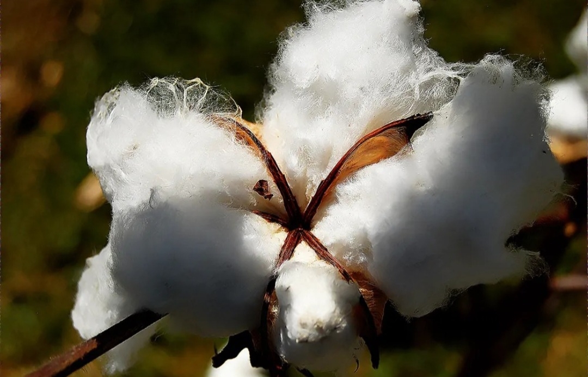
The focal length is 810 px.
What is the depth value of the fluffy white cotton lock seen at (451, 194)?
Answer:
12.3 cm.
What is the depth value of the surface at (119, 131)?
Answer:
14.4 cm.
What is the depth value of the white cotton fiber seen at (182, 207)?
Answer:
13.0 cm.
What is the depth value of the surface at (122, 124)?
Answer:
14.4 cm.
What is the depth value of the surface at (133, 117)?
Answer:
14.4 cm.
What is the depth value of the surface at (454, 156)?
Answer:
12.4 cm.
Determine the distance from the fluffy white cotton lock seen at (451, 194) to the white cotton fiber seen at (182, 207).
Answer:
4.2 cm.
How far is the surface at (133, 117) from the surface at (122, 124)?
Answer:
0.2 cm.
